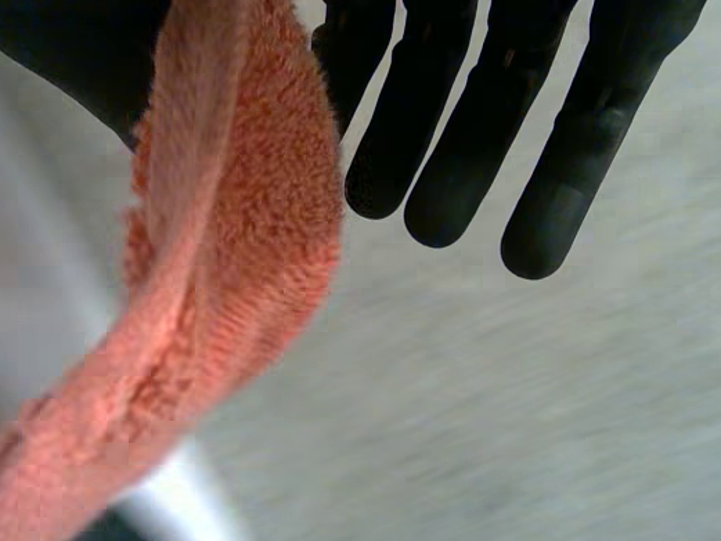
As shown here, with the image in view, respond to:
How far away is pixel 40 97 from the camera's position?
539mm

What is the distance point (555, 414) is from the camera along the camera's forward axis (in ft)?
1.88

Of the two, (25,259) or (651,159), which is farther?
(651,159)

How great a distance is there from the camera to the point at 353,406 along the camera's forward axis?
573 mm

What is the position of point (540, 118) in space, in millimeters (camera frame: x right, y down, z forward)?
(179, -152, 536)

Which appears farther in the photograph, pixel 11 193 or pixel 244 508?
pixel 244 508

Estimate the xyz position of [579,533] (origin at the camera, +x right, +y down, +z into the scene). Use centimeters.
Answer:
(23.7, 28.4, 58.7)

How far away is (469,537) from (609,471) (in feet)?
0.54

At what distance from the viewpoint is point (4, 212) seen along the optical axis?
1.539 ft

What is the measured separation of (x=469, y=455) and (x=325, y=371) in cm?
17.7

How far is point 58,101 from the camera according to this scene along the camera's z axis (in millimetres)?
539

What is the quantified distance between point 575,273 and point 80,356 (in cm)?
47.4

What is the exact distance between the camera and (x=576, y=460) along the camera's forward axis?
0.58m

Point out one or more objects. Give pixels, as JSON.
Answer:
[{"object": "towel", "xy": [234, 237]}]

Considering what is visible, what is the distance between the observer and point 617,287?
556 millimetres

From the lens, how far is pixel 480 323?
1.842 feet

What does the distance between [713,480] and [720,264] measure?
23.3cm
